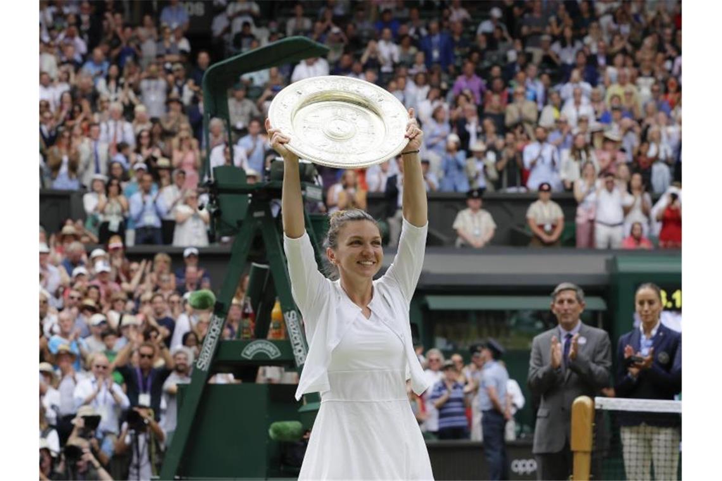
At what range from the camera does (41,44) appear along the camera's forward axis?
21172mm

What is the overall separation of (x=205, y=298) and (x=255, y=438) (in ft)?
3.00

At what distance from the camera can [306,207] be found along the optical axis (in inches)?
365

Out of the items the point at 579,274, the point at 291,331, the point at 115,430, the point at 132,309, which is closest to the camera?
the point at 291,331

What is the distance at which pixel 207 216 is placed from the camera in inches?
686

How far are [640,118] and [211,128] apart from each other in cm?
636

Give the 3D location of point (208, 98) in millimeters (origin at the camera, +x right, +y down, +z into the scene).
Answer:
(-958, -895, 8961)

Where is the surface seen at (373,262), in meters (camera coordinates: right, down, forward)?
(0.05, 0.08, 5.32)

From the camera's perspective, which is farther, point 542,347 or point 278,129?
point 542,347

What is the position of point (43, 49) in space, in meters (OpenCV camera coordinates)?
(-4.66, -2.81, 20.89)

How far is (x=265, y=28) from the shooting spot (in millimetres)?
22734

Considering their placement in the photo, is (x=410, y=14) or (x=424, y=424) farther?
(x=410, y=14)

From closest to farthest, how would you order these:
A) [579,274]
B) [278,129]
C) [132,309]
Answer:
[278,129] → [132,309] → [579,274]

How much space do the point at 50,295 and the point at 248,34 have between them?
8.51 metres

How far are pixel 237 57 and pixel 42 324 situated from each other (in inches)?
231

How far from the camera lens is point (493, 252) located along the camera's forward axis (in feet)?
59.0

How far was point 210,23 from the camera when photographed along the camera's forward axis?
2338cm

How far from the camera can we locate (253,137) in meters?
18.6

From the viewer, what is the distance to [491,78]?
72.4 feet

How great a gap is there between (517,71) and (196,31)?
5.34m

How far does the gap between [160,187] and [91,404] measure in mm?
5934

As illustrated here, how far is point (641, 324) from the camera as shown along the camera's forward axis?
9.26 metres

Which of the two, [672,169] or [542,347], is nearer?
[542,347]
